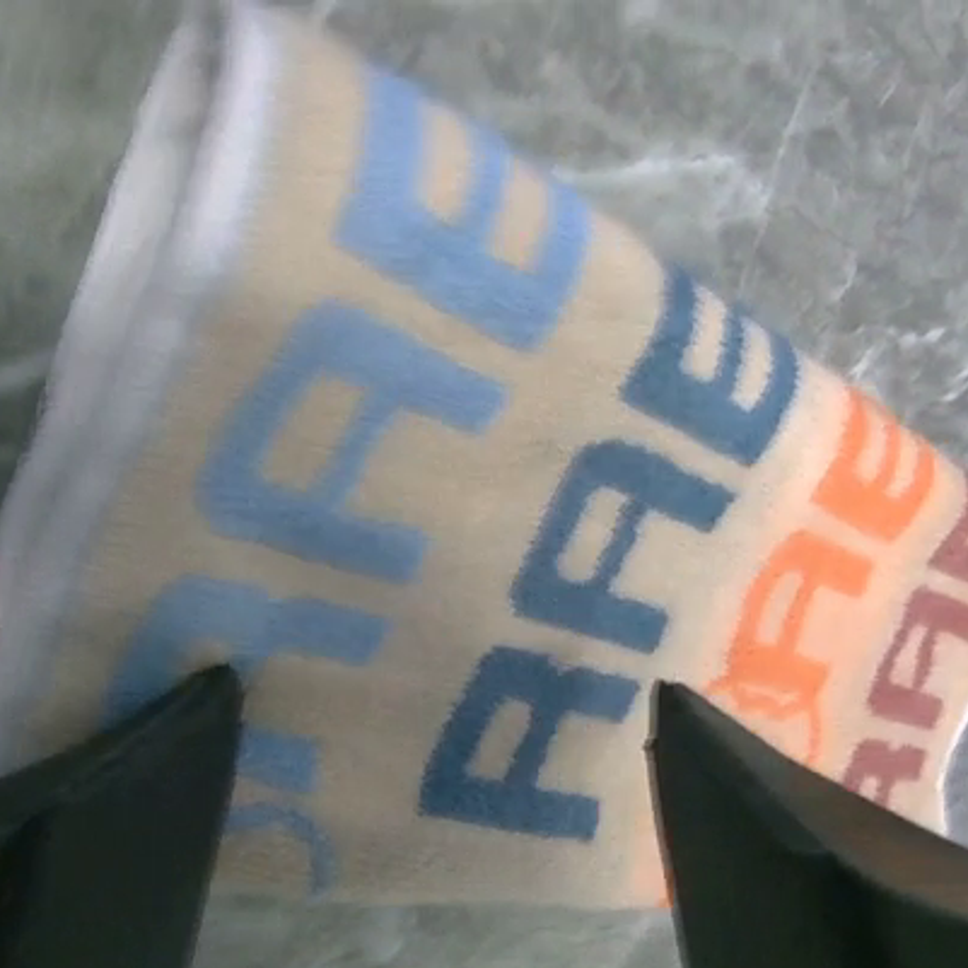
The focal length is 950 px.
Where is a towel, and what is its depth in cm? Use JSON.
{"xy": [409, 447], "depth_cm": 14.1}
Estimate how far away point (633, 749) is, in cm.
19.2
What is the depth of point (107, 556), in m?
0.13
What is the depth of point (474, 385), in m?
0.14
